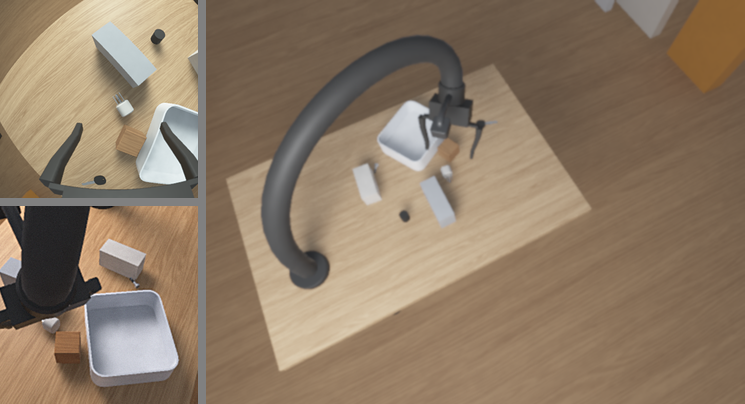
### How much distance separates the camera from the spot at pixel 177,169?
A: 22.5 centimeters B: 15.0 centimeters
A

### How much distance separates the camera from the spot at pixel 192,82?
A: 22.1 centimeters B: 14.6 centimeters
A

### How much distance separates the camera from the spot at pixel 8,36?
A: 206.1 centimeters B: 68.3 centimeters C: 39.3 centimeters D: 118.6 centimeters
D

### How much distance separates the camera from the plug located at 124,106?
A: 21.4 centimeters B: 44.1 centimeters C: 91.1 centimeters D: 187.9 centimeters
A

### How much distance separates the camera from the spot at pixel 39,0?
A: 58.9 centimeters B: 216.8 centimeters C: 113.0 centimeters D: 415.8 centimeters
C

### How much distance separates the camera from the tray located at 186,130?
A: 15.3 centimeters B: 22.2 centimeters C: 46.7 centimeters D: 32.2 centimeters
B

